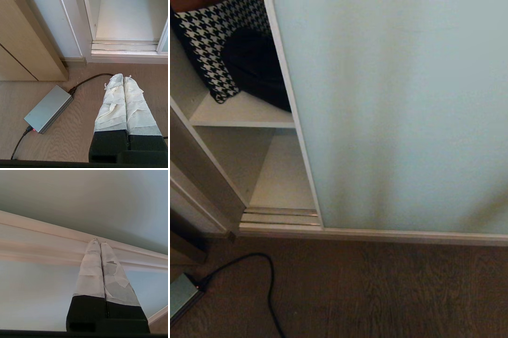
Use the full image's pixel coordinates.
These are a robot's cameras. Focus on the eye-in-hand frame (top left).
<question>What's the depth of the grey power adapter at (48, 108) in this frame? No need to be exact.</question>
<answer>About 72 centimeters.</answer>
<question>Distance of pixel (67, 140) from the lens? No need to be exact.</question>
<answer>About 69 centimeters.</answer>
<question>What depth does the camera see pixel (147, 88) at? No need to be exact.</question>
<answer>About 73 centimeters.</answer>
<question>Judge whether pixel (70, 21) lies more than 110 centimeters away from the camera.</question>
<answer>No.</answer>
<question>Which has the larger depth value, pixel (109, 46) or pixel (42, 45)?</question>
<answer>Pixel (109, 46).</answer>
<question>How far into the scene is pixel (113, 12), counting from the camera? No need to be exact.</question>
<answer>About 89 centimeters.</answer>
